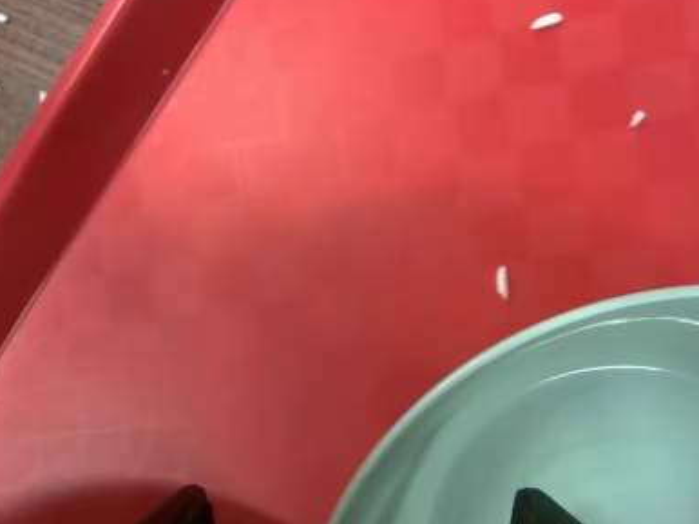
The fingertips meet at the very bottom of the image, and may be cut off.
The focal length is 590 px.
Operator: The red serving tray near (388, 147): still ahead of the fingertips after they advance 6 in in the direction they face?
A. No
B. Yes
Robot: A
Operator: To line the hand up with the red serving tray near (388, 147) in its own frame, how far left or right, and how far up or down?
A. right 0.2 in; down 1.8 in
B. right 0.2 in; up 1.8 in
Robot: B
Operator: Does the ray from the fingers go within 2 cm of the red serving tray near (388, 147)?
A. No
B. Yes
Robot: A
